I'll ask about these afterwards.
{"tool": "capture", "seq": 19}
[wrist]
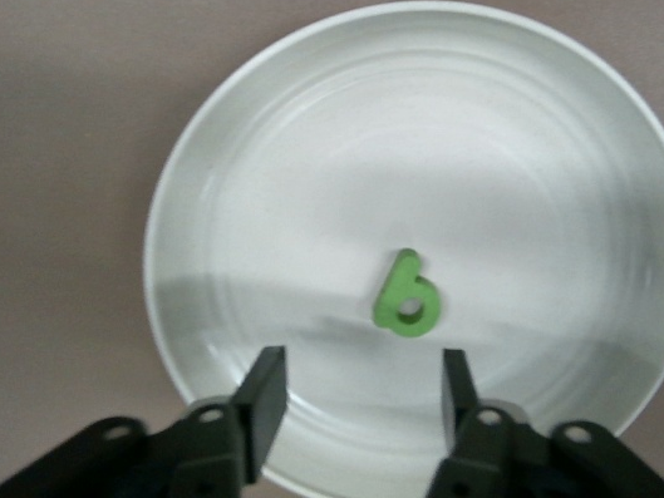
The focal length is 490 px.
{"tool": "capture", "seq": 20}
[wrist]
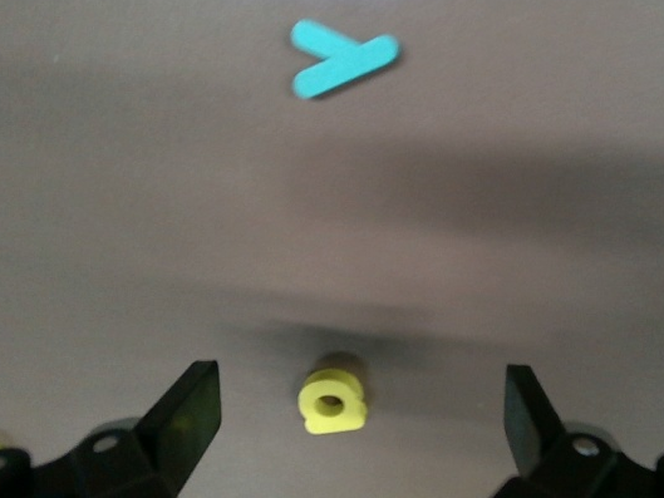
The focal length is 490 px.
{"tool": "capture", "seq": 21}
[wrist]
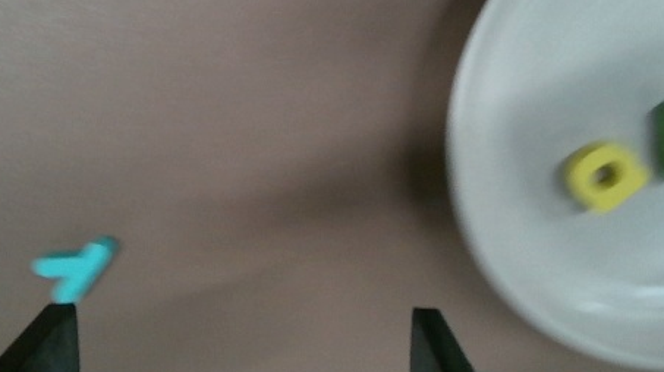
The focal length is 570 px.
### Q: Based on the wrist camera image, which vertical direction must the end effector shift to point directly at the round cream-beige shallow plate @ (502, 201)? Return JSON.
{"estimate": "up"}

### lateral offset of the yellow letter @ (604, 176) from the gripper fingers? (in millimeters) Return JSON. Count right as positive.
{"right_mm": 137}

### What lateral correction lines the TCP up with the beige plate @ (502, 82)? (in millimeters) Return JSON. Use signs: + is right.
{"right_mm": 93}

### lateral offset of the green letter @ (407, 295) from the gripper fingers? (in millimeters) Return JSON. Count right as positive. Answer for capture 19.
{"right_mm": 14}

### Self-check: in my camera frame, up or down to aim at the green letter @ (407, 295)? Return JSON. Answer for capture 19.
{"estimate": "up"}

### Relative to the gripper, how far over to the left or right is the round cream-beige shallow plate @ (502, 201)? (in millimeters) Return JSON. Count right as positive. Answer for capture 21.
{"right_mm": 96}

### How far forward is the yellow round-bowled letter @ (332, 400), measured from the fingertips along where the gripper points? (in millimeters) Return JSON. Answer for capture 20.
{"estimate_mm": 30}

